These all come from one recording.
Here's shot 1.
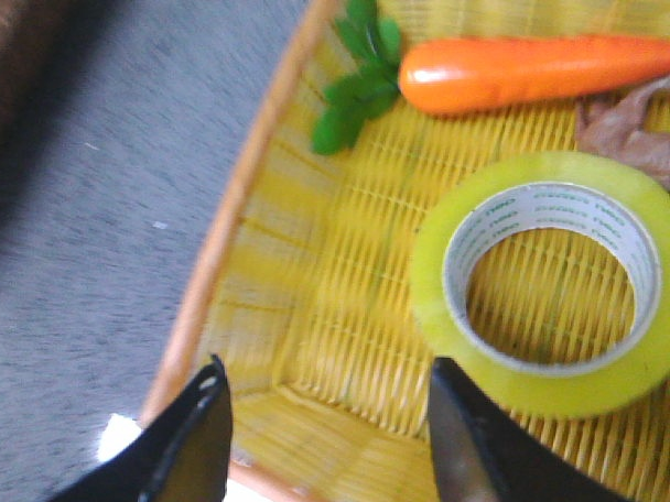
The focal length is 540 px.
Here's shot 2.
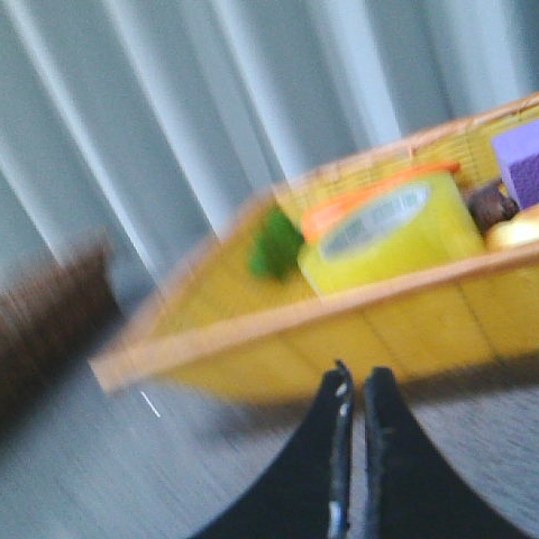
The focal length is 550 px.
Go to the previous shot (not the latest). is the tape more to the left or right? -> right
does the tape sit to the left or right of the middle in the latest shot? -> right
